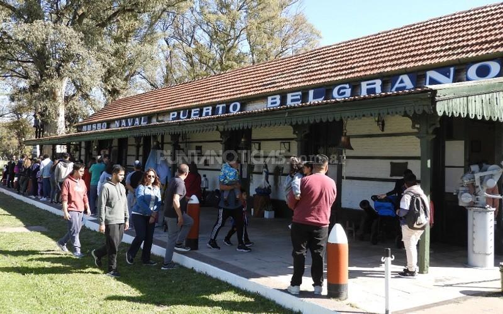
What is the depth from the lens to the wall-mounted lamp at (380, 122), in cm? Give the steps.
Opposite edges: (375, 116), (384, 131)
Real span across the view: about 36.6 cm
Span in pixels = sqrt((384 - 375)^2 + (131 - 116)^2) = 17 px
Focal length: about 430 px
Depth = focal length * real span / span in pixels = 430 * 36.6 / 17 = 925.8 cm
